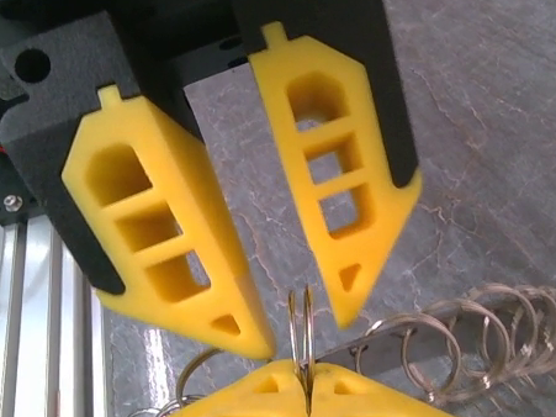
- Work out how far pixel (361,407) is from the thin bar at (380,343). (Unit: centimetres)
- Best guess: 21.7 cm.
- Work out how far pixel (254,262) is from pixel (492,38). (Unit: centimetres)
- Best guess: 29.6 cm.
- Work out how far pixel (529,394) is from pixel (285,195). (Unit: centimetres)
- Best guess: 20.7 cm.
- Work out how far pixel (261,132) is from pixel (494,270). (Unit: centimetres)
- Best guess: 21.3 cm.
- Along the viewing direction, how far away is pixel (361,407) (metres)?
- The depth is 0.072 m.
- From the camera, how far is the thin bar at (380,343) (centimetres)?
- 27.8 cm.
